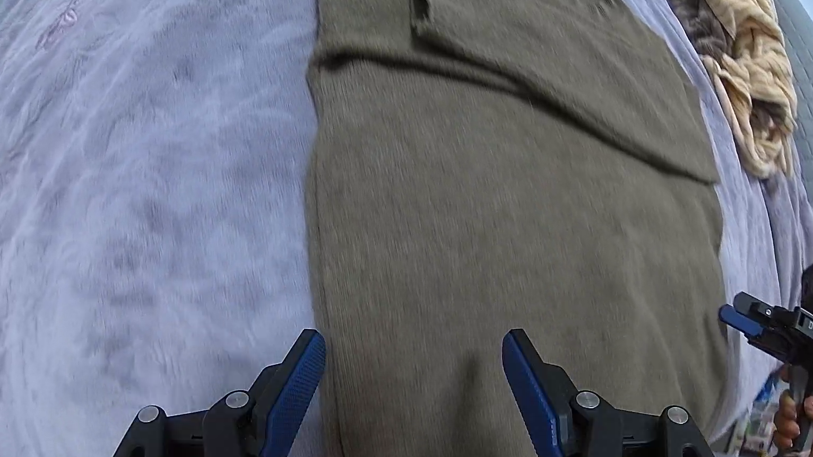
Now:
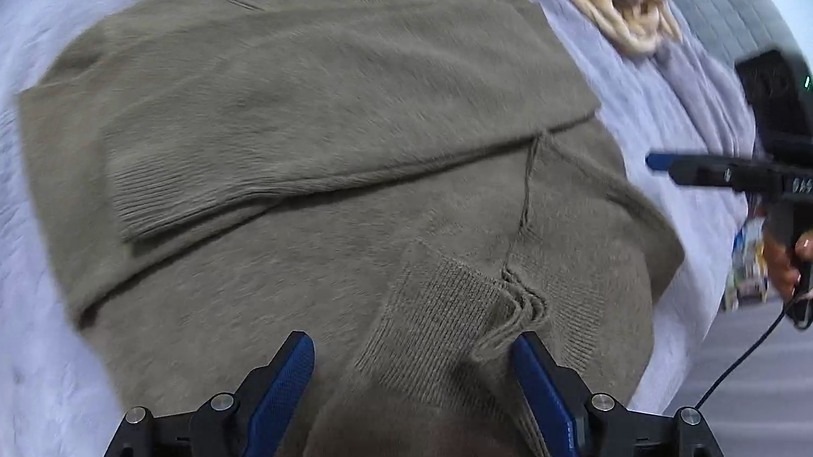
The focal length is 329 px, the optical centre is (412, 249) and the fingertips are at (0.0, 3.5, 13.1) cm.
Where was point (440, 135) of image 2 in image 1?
[626, 126]
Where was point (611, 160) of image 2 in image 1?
[714, 226]
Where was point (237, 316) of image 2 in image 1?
[475, 139]
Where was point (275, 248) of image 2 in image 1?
[518, 116]
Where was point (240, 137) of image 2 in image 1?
[516, 41]
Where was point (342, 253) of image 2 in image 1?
[553, 152]
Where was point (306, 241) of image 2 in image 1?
[535, 128]
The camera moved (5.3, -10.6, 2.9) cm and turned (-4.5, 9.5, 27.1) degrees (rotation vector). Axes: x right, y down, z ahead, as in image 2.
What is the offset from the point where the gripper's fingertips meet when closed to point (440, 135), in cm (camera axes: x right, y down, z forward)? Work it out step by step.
Same point in image 1: (626, 126)
Lens distortion: too large to triangulate
Depth by eye ≈ 19.5 cm
Right of the camera ≈ 1.7 cm
Down from the camera ≈ -7.1 cm
Offset = (right, down, depth) − fingertips = (1.7, -7.1, 19.5) − (0.0, 3.5, 13.1) = (1.7, -10.6, 6.4) cm
Would closing now pinch that exact spot? no
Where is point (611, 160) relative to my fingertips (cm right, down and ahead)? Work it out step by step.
Same point in image 1: (714, 226)
Lens distortion: too large to triangulate
Depth by eye ≈ 25.7 cm
Right of the camera ≈ 18.4 cm
Down from the camera ≈ -8.3 cm
Offset = (right, down, depth) − fingertips = (18.4, -8.3, 25.7) − (0.0, 3.5, 13.1) = (18.4, -11.8, 12.6) cm
Would closing now pinch that exact spot? no
